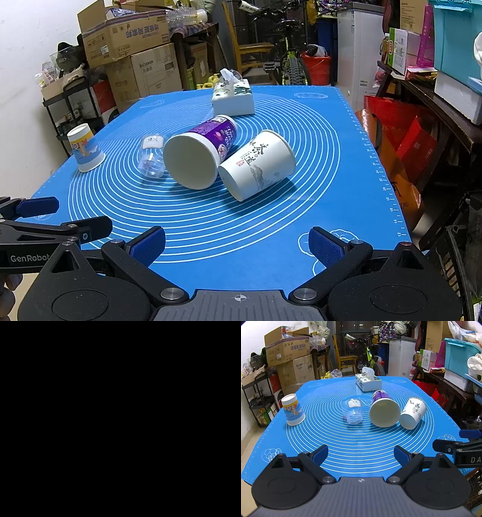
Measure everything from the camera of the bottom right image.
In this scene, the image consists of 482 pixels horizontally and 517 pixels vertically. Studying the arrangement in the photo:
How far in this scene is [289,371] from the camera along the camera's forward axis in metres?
0.843

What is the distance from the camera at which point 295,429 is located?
296 mm

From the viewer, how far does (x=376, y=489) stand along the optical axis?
0.050m

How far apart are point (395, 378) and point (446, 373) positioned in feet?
1.637

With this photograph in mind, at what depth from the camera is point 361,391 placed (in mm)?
494

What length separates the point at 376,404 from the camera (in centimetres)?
26.5

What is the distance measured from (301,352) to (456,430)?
1.330 metres

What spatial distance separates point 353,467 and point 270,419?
114.9cm

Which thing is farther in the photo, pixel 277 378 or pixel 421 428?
pixel 277 378

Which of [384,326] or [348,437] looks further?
[384,326]

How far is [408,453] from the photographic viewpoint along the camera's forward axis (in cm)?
10.4

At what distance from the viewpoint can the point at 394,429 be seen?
291 millimetres

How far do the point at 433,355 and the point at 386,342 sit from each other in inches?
46.79

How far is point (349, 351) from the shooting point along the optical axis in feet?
9.025

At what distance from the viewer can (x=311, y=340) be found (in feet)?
3.319

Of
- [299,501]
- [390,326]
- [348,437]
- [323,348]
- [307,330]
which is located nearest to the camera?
[299,501]

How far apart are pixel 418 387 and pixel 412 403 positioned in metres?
0.333

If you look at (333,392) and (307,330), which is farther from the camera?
(307,330)

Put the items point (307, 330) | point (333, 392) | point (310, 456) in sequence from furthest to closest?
point (307, 330) > point (333, 392) > point (310, 456)

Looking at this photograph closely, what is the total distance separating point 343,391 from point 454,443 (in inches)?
18.44

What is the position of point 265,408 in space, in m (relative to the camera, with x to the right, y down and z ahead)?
(-0.944, -0.109, 0.800)

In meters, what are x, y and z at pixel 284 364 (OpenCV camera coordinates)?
(-0.740, -0.525, 0.789)

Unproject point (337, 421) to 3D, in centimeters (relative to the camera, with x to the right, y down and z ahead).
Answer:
(-7.0, 0.6, 32.1)
